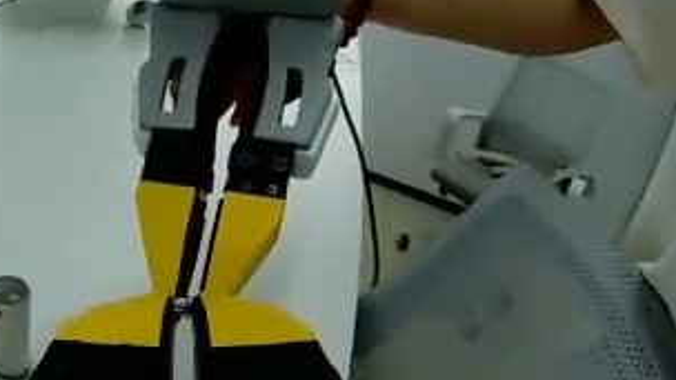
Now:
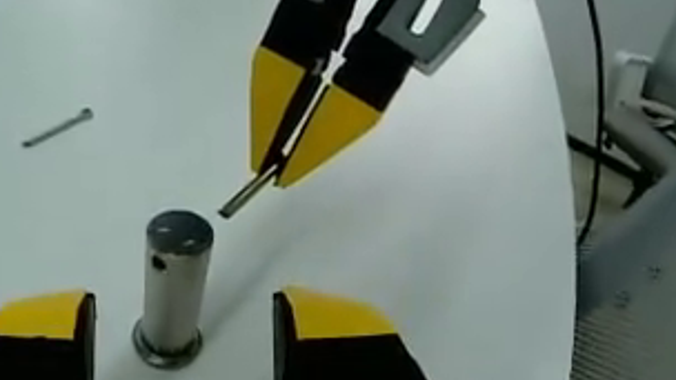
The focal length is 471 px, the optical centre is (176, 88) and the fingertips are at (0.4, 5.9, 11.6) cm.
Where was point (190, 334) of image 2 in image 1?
[24, 364]
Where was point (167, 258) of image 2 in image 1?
[2, 308]
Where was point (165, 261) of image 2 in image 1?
[1, 310]
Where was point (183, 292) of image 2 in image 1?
[15, 333]
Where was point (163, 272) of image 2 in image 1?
[0, 318]
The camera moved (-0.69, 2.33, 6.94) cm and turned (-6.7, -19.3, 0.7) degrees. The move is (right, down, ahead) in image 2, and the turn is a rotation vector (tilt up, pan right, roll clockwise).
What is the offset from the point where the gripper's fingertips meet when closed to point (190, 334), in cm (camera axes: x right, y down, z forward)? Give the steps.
Match in image 1: (24, 364)
Lens distortion: too large to triangulate
Depth ≈ 14.9 cm
Right of the camera ≈ 0.5 cm
Down from the camera ≈ 8.6 cm
Offset = (right, down, depth) - fingertips = (0.5, 8.6, 14.9) - (0.4, 5.9, 11.6) = (0.1, 2.7, 3.3) cm
Between the fingers? no
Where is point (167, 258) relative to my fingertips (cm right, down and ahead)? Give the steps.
Match in image 1: (2, 308)
Lens distortion: too large to triangulate
Depth ≈ 12.3 cm
Right of the camera ≈ -0.2 cm
Down from the camera ≈ 4.7 cm
Offset = (right, down, depth) - fingertips = (-0.2, 4.7, 12.3) - (0.4, 5.9, 11.6) = (-0.6, -1.2, 0.7) cm
Between the fingers? maybe
